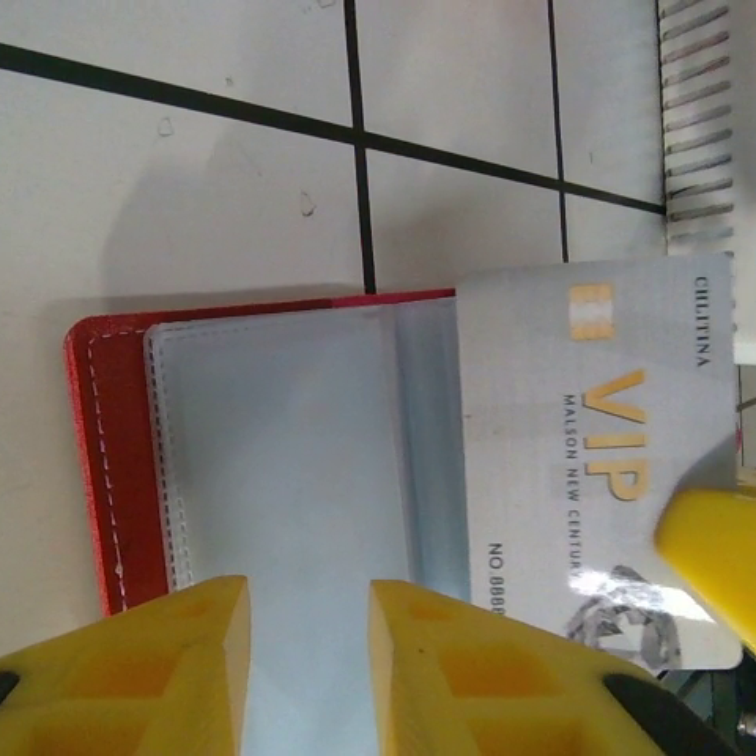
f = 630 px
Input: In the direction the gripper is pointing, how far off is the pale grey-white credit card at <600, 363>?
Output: That'd be 4.8 cm.
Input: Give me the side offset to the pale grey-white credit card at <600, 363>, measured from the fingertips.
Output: 6.1 cm to the right, more or less.
